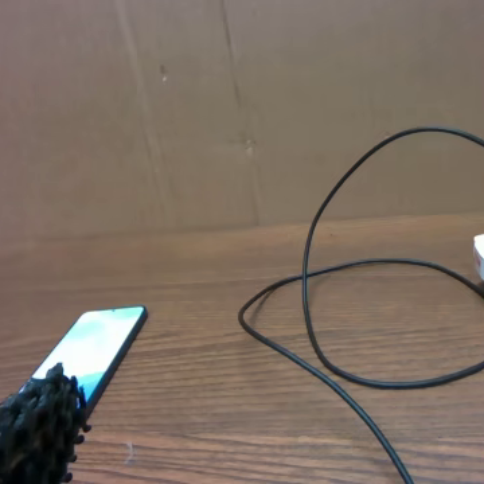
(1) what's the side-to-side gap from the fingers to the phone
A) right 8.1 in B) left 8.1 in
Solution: B
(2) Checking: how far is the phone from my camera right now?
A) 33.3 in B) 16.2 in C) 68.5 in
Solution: B
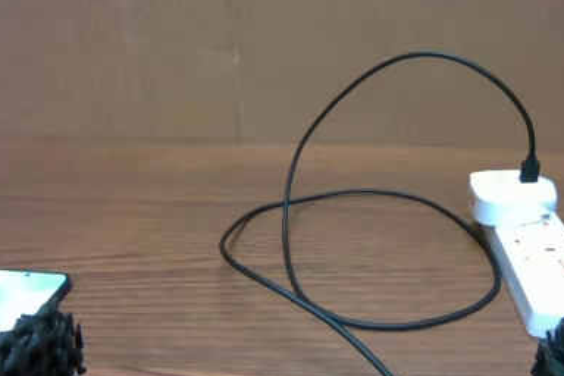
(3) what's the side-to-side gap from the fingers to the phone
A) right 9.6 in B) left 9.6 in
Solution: B
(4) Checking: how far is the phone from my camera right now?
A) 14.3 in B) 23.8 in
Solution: A
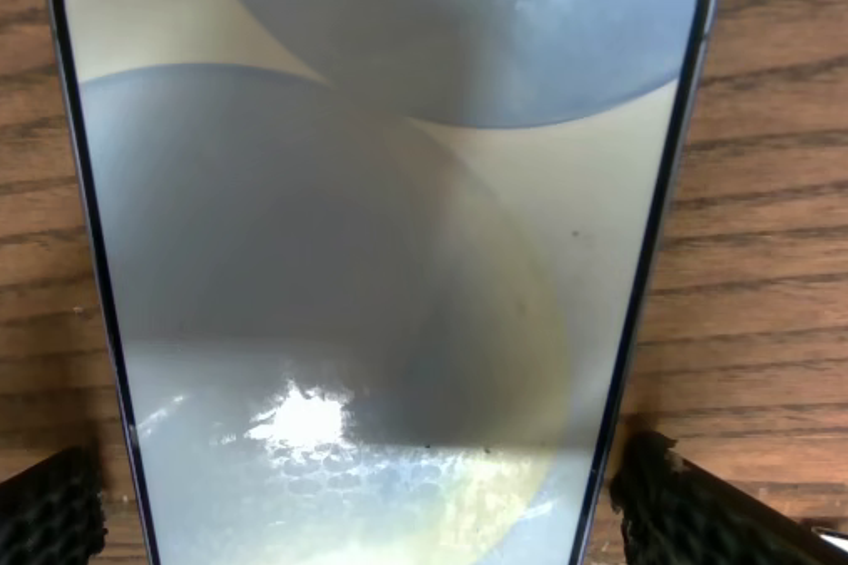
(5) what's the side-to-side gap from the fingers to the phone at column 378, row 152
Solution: Right 0.2 in
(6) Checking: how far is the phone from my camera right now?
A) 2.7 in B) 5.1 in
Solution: A
